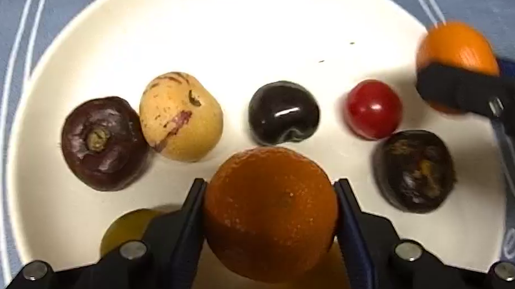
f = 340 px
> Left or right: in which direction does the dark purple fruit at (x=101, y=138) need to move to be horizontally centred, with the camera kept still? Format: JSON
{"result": "right"}
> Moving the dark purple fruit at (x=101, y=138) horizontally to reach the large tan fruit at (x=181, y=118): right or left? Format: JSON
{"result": "right"}
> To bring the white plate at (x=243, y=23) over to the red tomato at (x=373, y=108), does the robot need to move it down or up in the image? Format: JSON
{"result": "down"}
